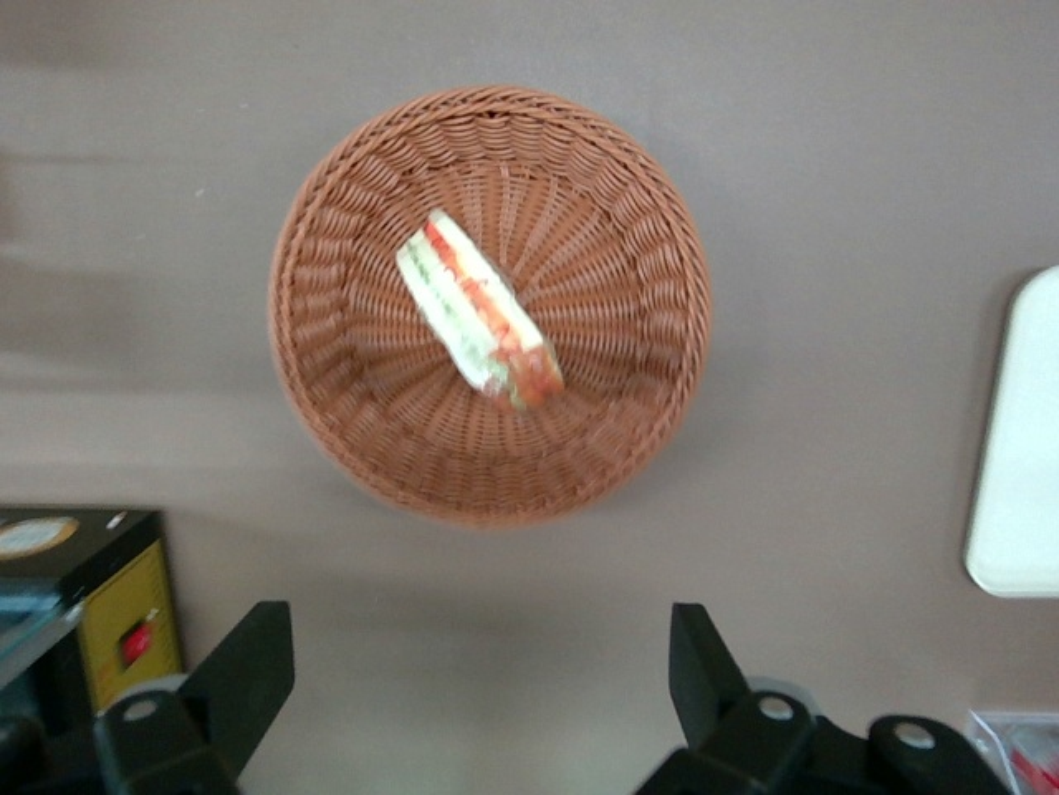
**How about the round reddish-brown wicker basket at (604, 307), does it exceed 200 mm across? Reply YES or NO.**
YES

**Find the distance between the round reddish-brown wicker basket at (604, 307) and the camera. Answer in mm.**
464

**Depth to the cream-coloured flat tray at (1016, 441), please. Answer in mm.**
499

